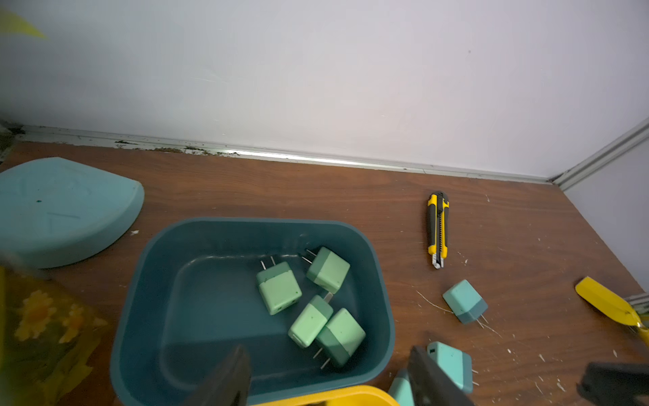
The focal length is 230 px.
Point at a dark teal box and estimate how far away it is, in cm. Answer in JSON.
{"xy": [246, 222], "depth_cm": 26.2}
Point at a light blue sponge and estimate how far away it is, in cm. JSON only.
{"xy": [59, 207], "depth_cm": 26.1}
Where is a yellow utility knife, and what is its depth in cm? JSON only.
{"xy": [437, 228], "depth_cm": 40.5}
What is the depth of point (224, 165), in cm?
38.2
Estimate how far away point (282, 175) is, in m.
0.400
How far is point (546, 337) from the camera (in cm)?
36.1
